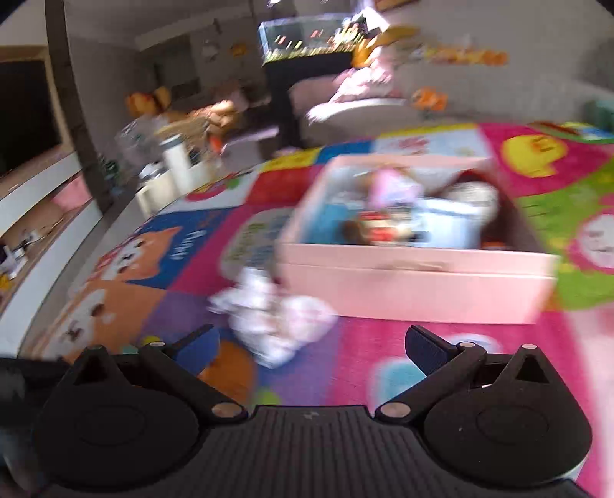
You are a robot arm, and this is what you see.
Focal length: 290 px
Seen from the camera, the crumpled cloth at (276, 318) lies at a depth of 19.8 cm.
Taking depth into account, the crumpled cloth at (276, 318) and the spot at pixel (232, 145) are 144.9 cm apart.
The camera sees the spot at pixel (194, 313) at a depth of 26.0 cm.
